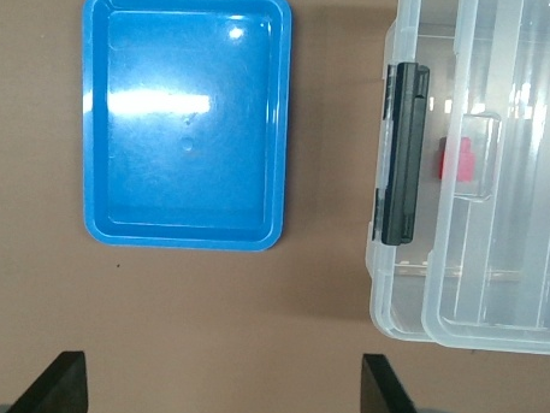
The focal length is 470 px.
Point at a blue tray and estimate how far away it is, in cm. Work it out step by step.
Location: (185, 64)
Edges: (83, 114), (286, 120)
Span in pixels = √((286 - 83)² + (120 - 114)²) = 203 px
Physical span ≈ 26.4 cm
Depth = focal length × physical span / span in pixels = 470 × 26.4 / 203 = 61.1 cm
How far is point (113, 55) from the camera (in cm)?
61.6
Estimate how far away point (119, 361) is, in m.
0.68
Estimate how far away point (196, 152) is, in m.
0.63
